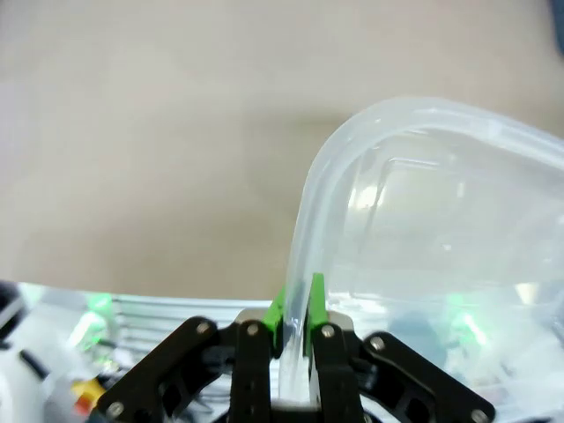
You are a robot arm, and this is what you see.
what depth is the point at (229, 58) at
24.8 cm

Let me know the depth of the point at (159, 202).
29.5 cm

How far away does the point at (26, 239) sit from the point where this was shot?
31.2 cm

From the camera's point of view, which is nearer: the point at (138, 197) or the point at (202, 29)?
The point at (202, 29)

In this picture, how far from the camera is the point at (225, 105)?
26.3 cm

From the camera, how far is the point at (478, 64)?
24.1 cm

